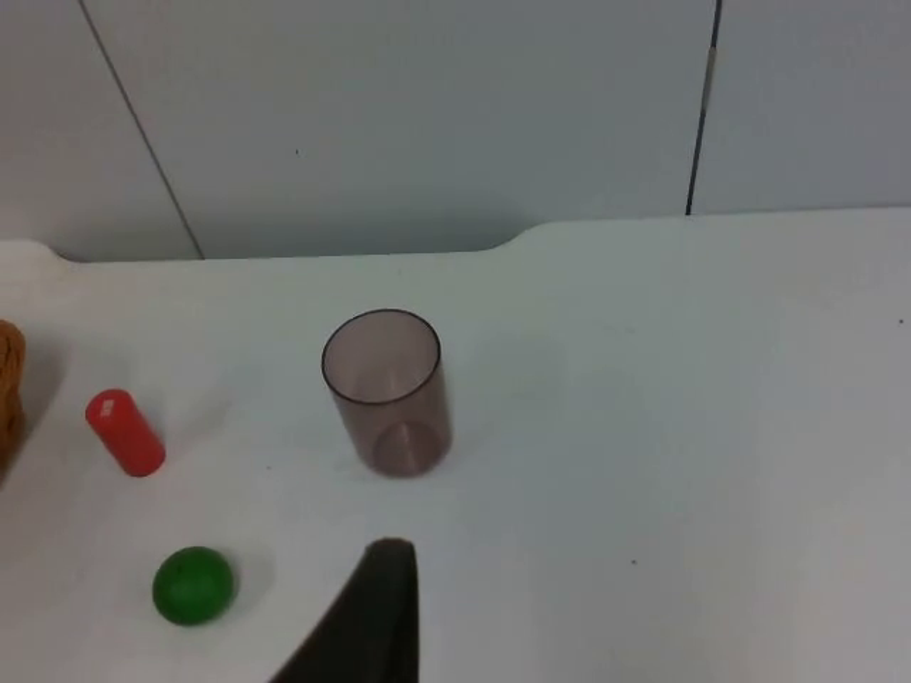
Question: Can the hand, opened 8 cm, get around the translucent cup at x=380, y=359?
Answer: Yes

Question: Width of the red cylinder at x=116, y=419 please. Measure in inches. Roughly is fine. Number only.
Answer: 1

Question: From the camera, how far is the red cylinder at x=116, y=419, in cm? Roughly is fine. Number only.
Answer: 54

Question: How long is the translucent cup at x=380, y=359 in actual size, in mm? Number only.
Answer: 107

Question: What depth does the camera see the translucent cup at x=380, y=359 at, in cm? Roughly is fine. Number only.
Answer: 54

